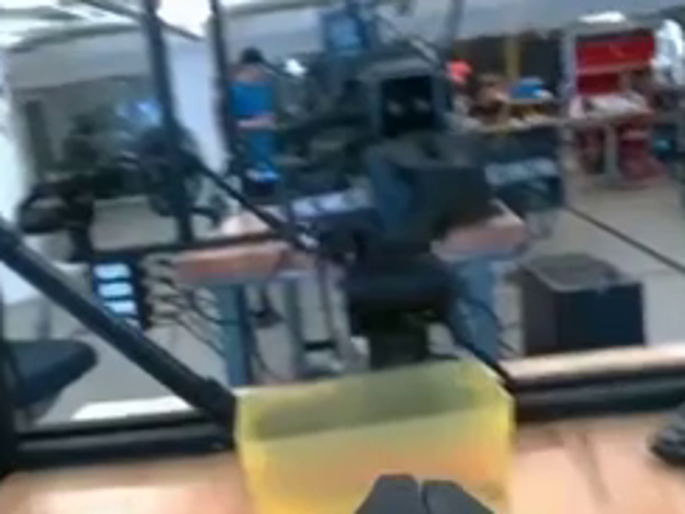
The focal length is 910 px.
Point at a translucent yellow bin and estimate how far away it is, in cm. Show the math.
Pixel: (416, 425)
Edge pixels: (243, 465), (512, 425)
Span in pixels = √((512 - 243)² + (465 - 425)²) = 272 px
Real span ≈ 18.4 cm
Depth = focal length · real span / span in pixels = 910 · 18.4 / 272 = 61.6 cm
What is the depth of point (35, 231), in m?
1.908
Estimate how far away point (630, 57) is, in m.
5.326
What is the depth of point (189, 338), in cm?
209.0
